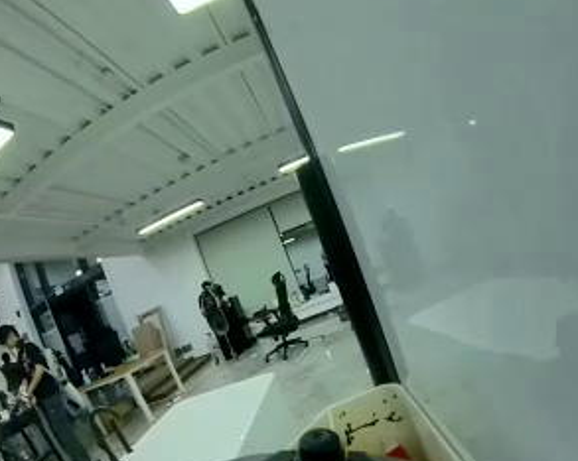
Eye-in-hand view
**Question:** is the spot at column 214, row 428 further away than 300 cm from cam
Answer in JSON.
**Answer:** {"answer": false}

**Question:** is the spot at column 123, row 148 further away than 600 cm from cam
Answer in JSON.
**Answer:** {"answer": false}

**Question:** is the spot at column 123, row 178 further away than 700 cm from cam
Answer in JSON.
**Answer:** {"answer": false}

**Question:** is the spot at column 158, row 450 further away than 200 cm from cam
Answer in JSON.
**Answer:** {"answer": false}

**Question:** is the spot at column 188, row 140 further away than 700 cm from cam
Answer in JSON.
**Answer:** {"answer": false}

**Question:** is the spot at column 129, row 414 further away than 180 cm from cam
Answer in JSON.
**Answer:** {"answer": true}

